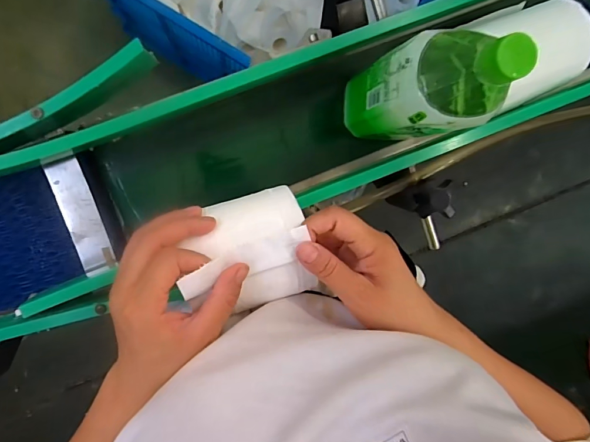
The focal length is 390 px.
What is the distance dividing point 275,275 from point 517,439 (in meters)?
0.174

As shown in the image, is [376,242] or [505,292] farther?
[505,292]

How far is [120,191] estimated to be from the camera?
0.442 metres

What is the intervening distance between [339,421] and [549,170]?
1.464 meters

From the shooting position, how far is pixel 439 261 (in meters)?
1.510

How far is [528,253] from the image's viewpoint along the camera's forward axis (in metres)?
1.450

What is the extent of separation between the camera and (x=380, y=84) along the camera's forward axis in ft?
1.190

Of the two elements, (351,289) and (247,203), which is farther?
(247,203)

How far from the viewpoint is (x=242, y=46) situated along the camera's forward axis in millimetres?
1089

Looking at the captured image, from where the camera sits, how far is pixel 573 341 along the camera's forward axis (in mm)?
1607

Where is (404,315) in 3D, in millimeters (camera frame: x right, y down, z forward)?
(79, 69, 289)

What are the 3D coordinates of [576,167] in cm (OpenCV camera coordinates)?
(91.4, -17.4, 134.9)

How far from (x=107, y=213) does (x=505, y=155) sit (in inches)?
52.06

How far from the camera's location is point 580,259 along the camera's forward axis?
1.462 metres

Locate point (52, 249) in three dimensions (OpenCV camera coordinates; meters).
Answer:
(-0.286, 0.034, 0.430)

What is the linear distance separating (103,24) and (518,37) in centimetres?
132.4

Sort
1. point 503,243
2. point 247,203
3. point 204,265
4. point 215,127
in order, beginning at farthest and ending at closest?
point 503,243 → point 215,127 → point 247,203 → point 204,265

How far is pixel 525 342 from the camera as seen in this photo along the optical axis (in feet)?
5.134

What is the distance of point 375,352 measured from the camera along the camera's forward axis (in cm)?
25.6

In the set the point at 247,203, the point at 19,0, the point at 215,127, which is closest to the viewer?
the point at 247,203

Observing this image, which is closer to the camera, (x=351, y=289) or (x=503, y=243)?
(x=351, y=289)

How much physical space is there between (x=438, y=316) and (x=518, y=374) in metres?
0.111

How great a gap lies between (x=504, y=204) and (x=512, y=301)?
0.374 metres
